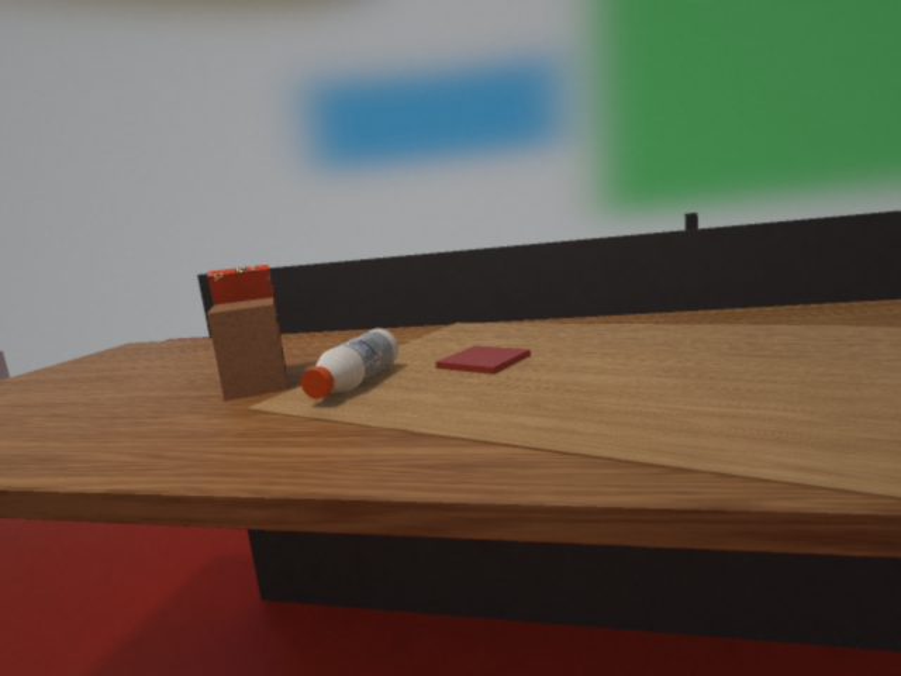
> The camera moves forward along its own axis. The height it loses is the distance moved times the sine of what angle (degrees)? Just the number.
12
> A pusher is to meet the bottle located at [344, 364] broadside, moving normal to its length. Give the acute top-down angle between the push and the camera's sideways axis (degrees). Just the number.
20
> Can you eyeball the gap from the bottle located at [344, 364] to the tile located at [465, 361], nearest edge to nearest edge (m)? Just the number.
0.05
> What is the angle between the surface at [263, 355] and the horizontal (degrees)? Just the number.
90
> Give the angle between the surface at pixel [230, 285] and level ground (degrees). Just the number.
75
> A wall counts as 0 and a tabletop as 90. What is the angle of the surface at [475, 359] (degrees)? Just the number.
88
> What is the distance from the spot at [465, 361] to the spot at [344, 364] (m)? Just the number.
0.14
